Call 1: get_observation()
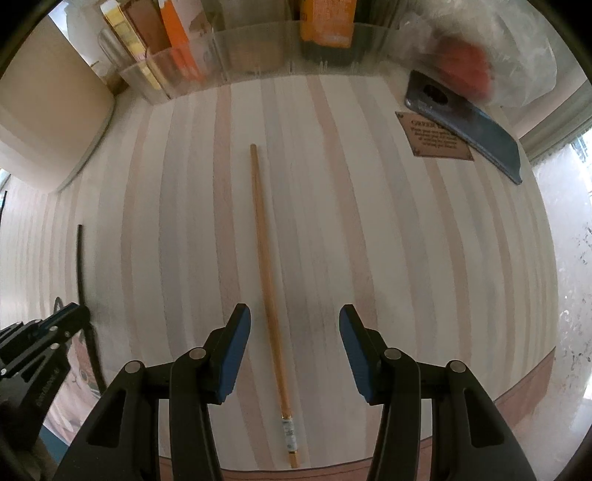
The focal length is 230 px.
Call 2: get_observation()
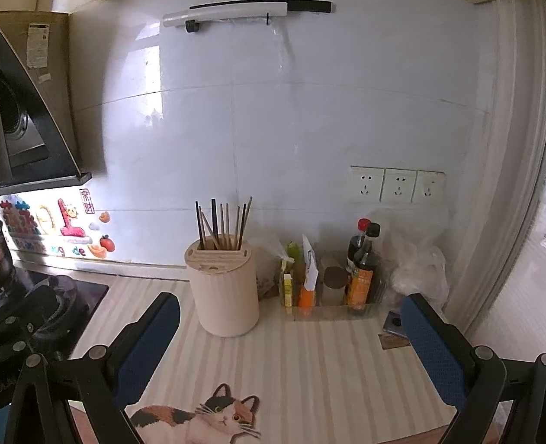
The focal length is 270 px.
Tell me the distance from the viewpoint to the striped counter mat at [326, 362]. Maybe 0.542m.
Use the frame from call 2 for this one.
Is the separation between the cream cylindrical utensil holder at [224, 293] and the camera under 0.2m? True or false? false
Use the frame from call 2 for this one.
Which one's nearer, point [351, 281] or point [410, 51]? Should be point [410, 51].
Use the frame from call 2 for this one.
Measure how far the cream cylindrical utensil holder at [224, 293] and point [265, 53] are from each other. My estimate is 0.515m.
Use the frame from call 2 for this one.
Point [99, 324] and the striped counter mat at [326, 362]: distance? Estimated: 0.603m.
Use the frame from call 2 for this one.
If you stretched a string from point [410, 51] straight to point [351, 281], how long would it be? 0.579m or so.
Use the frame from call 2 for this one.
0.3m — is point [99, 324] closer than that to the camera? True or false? false
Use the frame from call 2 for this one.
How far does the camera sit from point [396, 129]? It's about 0.559m away.
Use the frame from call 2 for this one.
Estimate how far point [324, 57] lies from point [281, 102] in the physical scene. Just about 0.142m.
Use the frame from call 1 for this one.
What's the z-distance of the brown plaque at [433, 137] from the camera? Roughly 0.169m.
